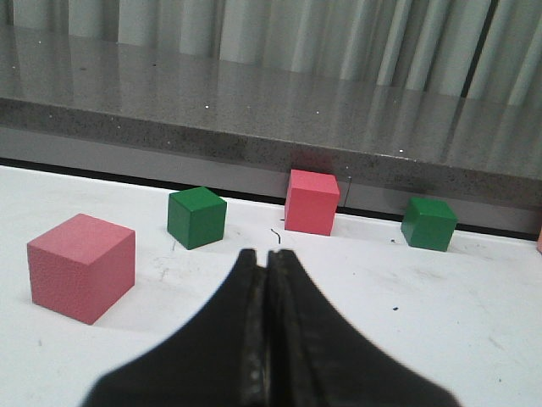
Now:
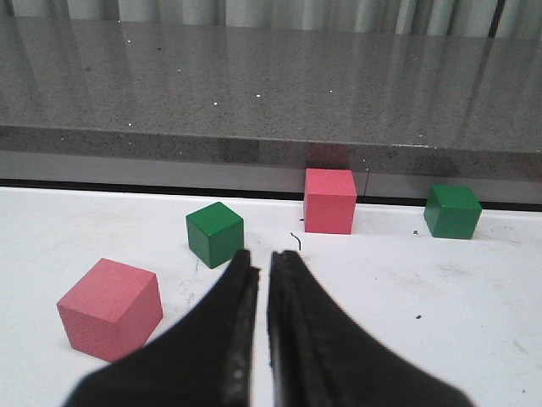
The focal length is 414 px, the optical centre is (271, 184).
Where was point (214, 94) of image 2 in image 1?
[206, 100]
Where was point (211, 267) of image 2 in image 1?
[188, 248]
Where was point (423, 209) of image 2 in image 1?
[399, 224]
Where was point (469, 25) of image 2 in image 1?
[444, 84]
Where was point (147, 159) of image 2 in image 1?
[133, 147]
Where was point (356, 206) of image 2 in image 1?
[336, 214]
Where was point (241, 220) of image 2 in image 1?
[225, 203]
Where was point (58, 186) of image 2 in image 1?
[36, 167]
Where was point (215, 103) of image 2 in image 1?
[207, 106]
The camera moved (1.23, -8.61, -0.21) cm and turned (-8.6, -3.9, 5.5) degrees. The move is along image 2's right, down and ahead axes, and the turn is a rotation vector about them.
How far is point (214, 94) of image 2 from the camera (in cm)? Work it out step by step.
In image 1: (206, 100)
Lens distortion: small
Without the rotation = (206, 100) rotated by (8.6, 3.9, -5.5) degrees = (221, 40)
Disparity in y = 40 - 94 = -54 px
Pixels from centre = 40 - 184 = -144 px
Depth = (focal length * move down - pixels from centre * move ahead) / disparity = (414 * (-8.61) - (-144) * (-0.21)) / (-54) = (-3564.54 - 30.24) / (-54) = -3594.78 / (-54) = 66.6 cm
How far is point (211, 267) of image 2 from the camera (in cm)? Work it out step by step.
In image 1: (188, 248)
Lens distortion: small
Without the rotation = (188, 248) rotated by (8.6, 3.9, -5.5) degrees = (221, 191)
Disparity in y = 191 - 267 = -76 px
Pixels from centre = 191 - 184 = 7 px
Depth = (focal length * move down - pixels from centre * move ahead) / disparity = (414 * (-8.61) - 7 * (-0.21)) / (-76) = (-3564.54 - (-1.47)) / (-76) = -3563.07 / (-76) = 46.9 cm
